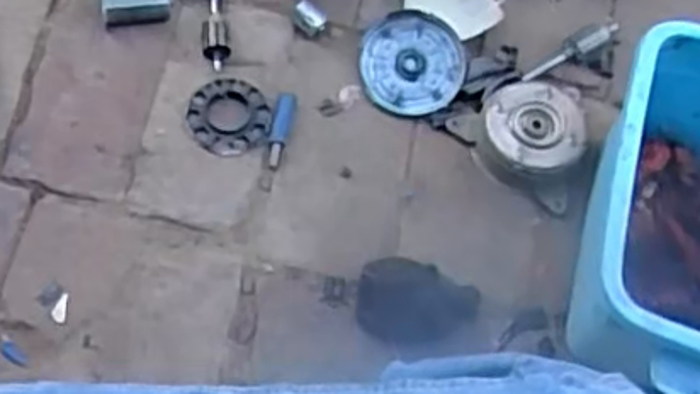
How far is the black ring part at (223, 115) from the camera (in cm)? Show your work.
Edge pixels: (184, 115), (271, 115)
Actual span ~ 8.1 cm
Span in pixels = 271 - 184 = 87 px
Focal length ~ 970 px
Distance from the camera = focal length * actual span / span in pixels = 970 * 8.1 / 87 = 90.3 cm
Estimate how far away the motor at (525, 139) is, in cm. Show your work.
Edge pixels: (445, 121), (567, 202)
Actual span ~ 13.3 cm
Span in pixels = sqrt((567 - 445)**2 + (202 - 121)**2) = 146 px
Distance from the camera = focal length * actual span / span in pixels = 970 * 13.3 / 146 = 88.4 cm
